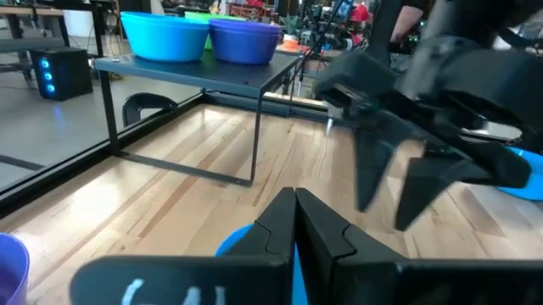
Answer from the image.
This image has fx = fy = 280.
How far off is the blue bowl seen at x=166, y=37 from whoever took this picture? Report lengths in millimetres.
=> 359 millimetres
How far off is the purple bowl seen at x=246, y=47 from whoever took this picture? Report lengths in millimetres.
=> 411 millimetres
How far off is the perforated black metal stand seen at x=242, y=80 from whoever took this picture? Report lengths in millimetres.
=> 335 millimetres
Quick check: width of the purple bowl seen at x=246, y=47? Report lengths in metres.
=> 0.044 metres
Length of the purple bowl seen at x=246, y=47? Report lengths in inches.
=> 3.9 inches
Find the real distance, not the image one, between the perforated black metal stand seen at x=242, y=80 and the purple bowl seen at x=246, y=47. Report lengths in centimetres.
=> 10.4 centimetres
